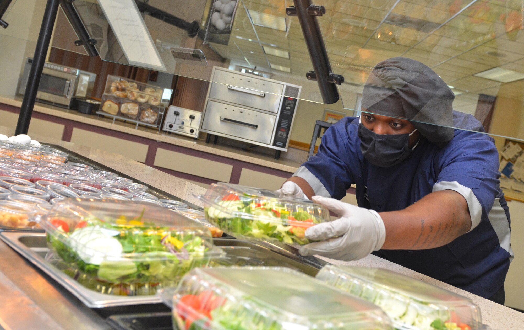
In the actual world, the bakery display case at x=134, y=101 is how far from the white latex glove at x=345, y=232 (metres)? about 2.74 m
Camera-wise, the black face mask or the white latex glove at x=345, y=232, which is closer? the white latex glove
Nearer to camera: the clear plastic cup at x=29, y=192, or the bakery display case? the clear plastic cup
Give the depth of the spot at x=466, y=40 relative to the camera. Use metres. about 1.00 m
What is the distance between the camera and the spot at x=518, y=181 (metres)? about 4.06 m
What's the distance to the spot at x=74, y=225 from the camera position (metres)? about 0.88 m
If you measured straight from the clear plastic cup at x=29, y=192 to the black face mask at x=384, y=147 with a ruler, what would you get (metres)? about 0.84 m
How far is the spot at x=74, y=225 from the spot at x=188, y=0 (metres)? about 0.67 m
